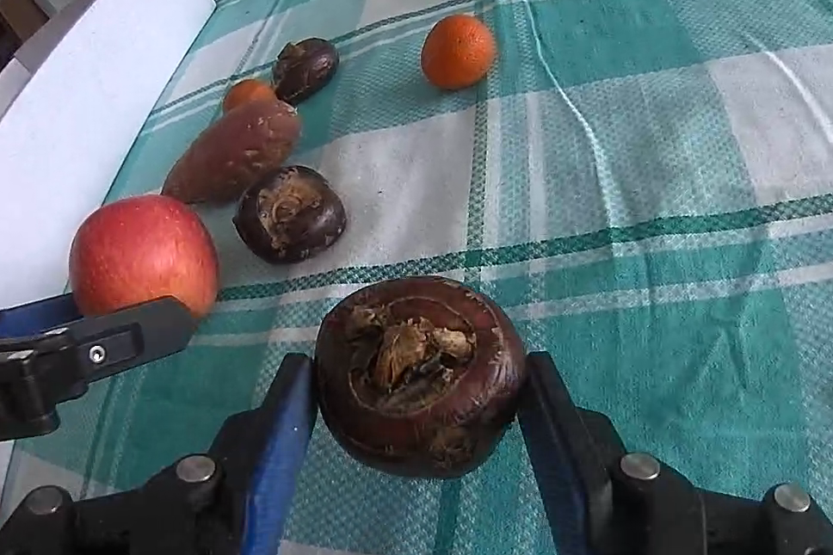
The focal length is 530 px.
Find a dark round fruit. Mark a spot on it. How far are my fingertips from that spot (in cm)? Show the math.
Where the fingertips would meet: pixel (420, 376), depth ≈ 12.9 cm
Dark round fruit: pixel (308, 64), depth ≈ 27.0 cm
Ahead = object depth − fingertip depth = 27.0 − 12.9 = 14.1 cm
Right of the fingertips ≈ -5.8 cm
Down from the fingertips ≈ -12.5 cm
Distance = √(ahead² + right² + down²) = √(14.1² + (-5.8)² + (-12.5)²) = 19.7 cm
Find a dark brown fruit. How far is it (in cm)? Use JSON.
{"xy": [417, 362], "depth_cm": 10.8}
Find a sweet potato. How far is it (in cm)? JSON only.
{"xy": [250, 141], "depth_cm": 22.8}
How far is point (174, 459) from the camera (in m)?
0.180
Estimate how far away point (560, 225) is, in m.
0.171
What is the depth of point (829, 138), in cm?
14.3
